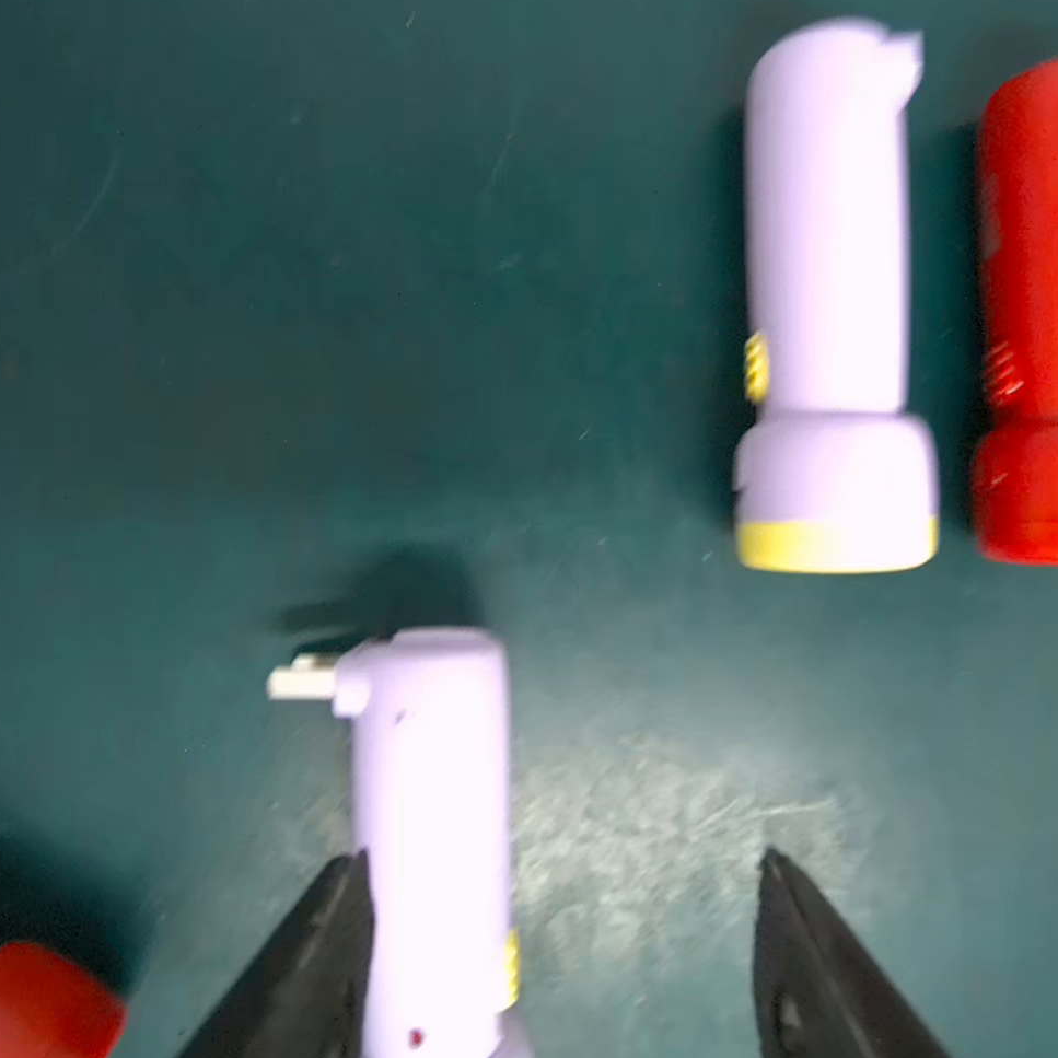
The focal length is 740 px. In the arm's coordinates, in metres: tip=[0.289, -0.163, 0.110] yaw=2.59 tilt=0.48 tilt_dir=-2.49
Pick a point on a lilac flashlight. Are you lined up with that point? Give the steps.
Lilac flashlight: pixel (433, 851)
Going straight down, the gripper lands at: (509, 718)
Offset right in the picture: about -0.017 m
Offset up in the picture: about -0.024 m
Picture right, in the arm's axes = (cos(yaw), sin(yaw)) = (cos(2.59), sin(2.59)) = (-0.852, 0.524)
Picture up, in the arm's axes = (-sin(yaw), cos(yaw)) = (-0.524, -0.852)
Move = offset right * picture right + offset up * picture up = -0.017 * (-0.852, 0.524) + (-0.024) * (-0.524, -0.852) = (0.027, 0.012) m
Goal = tip + move = (0.289, -0.163) + (0.027, 0.012) = (0.316, -0.151) m
Length of the move = sqrt(0.027^2 + 0.012^2) = 0.030 m
Lined up (within 0.02 m)? 0.030 >= 0.02, so no
